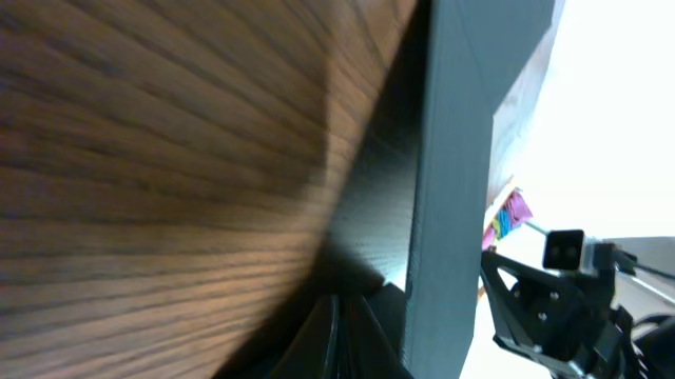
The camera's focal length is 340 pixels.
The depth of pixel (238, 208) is 90 millimetres.
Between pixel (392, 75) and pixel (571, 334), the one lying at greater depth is pixel (571, 334).
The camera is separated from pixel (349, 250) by 180 millimetres.
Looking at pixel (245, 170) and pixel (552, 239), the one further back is pixel (552, 239).
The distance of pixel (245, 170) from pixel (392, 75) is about 62 millimetres.
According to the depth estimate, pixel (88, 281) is 65 millimetres from the camera.
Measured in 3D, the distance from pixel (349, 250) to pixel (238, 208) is 99 millimetres.
